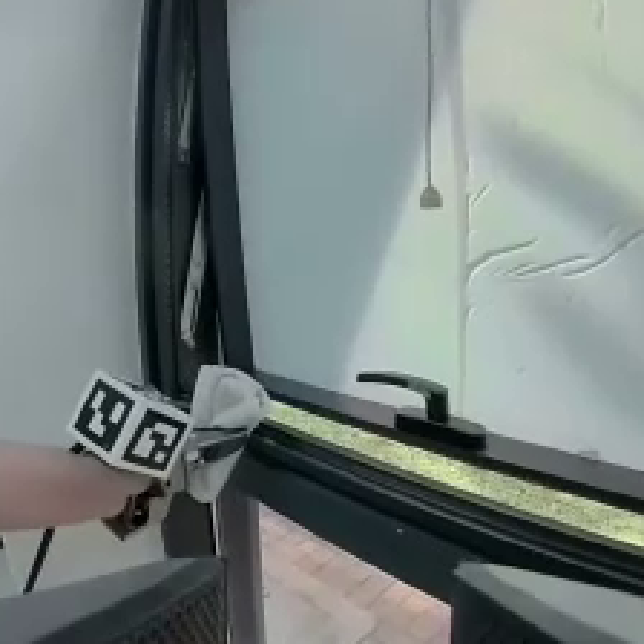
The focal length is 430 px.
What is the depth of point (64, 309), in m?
0.540
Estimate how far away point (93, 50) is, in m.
0.489
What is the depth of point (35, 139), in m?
0.471
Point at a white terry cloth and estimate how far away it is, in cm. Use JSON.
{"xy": [225, 406], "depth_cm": 48.5}
